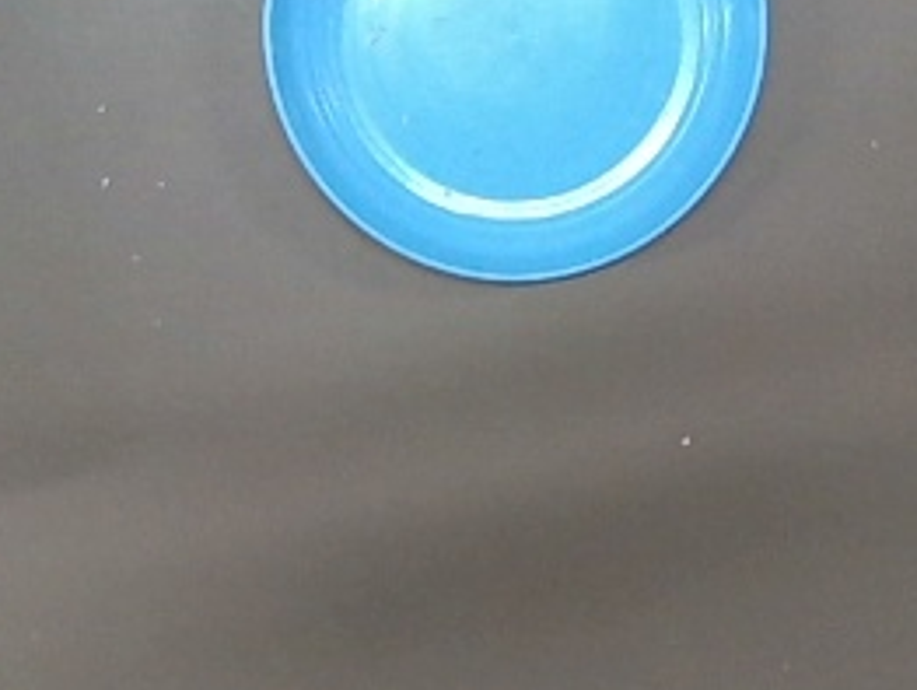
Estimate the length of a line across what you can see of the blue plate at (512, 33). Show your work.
Physical size ≈ 20.0 cm
Edge pixels: (264, 26), (764, 26)
Size in pixels = 764 - 264 = 500 px
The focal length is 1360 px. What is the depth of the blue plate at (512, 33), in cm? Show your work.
Distance from the camera = focal length × physical size / size in pixels = 1360 × 20.0 / 500 = 54.4 cm
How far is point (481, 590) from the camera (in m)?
0.602
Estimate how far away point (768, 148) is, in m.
0.571
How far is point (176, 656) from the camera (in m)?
0.605
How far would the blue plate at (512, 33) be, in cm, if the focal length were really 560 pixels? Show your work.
Distance from the camera = focal length × physical size / size in pixels = 560 × 20.0 / 500 = 22.4 cm
